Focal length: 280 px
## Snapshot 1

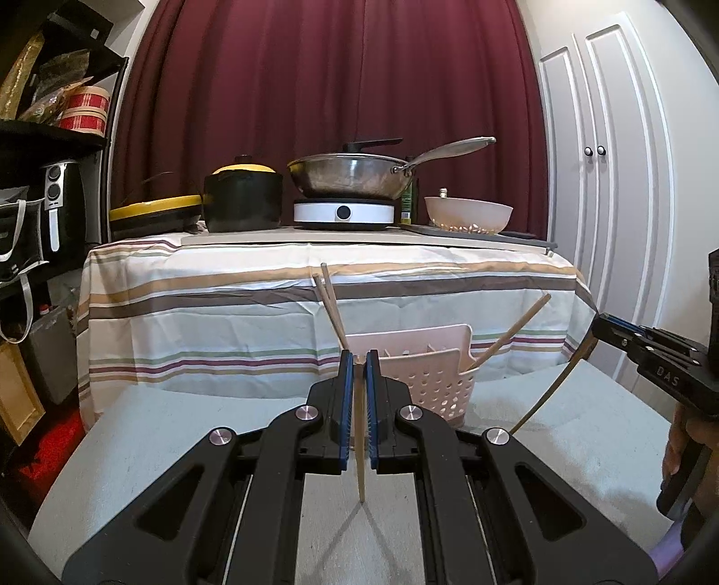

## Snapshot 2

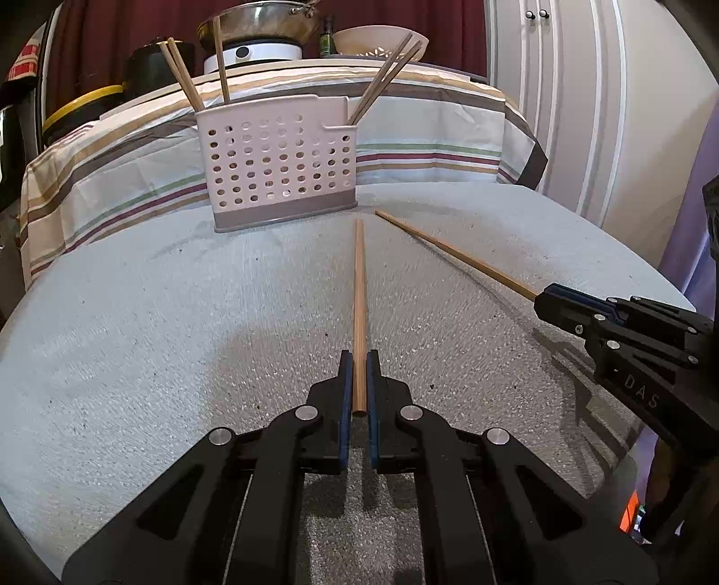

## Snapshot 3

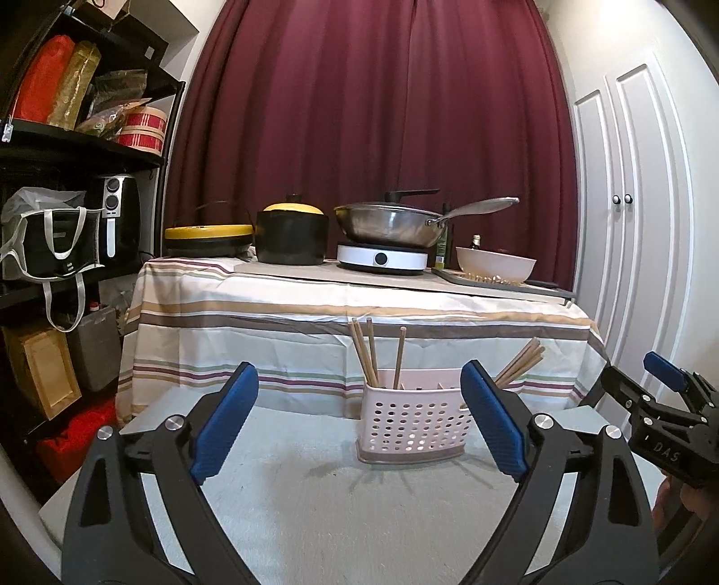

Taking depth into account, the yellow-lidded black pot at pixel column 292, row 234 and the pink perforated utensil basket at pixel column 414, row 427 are 0.561 metres apart.
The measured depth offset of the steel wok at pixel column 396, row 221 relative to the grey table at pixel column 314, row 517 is 0.378 metres.
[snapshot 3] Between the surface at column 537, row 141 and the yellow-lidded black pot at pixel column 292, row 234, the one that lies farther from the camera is the surface at column 537, row 141.
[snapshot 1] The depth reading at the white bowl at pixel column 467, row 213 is 0.577 metres.
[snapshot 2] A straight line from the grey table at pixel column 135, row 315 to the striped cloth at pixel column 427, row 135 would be 0.568 metres long.
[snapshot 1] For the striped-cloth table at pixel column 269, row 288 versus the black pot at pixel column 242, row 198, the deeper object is the black pot.
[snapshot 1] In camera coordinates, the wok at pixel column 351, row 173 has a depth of 0.552 metres.
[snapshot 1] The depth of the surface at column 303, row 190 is 0.623 metres.
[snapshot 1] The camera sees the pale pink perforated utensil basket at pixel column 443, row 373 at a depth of 0.316 metres.
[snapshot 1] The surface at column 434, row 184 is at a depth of 0.990 metres.
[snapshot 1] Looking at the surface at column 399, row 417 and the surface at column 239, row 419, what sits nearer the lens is the surface at column 399, row 417.
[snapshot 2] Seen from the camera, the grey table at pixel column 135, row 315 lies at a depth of 0.175 metres.
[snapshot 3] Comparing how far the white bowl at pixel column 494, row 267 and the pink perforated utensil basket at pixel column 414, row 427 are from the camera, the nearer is the pink perforated utensil basket.
